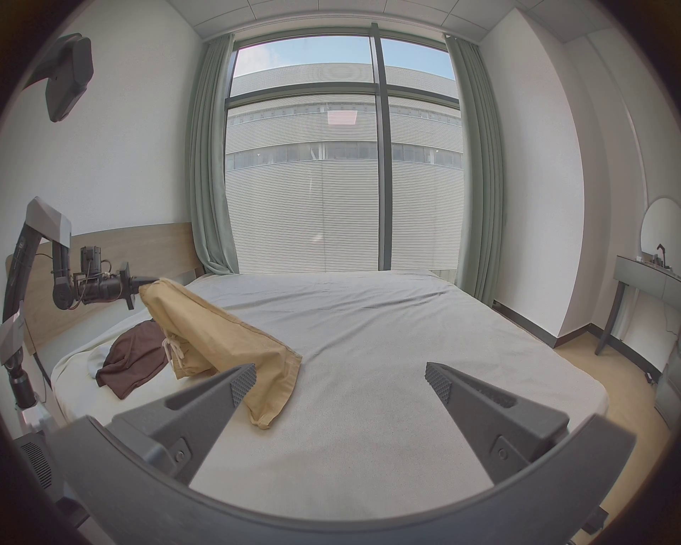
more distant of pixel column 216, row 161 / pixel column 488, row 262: pixel column 488, row 262
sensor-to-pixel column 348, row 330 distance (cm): 66
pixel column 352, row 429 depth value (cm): 30
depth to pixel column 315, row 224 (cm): 153
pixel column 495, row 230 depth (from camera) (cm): 130
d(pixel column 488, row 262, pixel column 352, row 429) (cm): 176
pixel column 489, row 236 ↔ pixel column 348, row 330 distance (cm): 153
